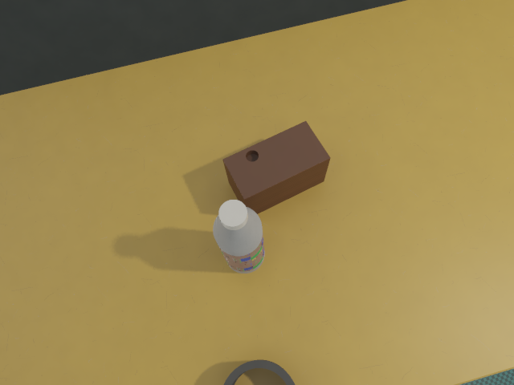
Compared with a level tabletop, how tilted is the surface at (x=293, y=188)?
90 degrees
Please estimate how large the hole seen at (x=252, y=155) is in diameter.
0.018 m
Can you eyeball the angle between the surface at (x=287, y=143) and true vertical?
90 degrees
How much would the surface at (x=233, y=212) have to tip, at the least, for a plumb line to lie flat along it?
90 degrees
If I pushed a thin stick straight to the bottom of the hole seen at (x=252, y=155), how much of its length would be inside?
0.011 m
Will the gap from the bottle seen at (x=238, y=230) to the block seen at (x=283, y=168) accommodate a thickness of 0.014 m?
yep
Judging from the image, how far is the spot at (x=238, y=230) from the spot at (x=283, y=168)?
0.146 m
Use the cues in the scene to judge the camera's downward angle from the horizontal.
67 degrees
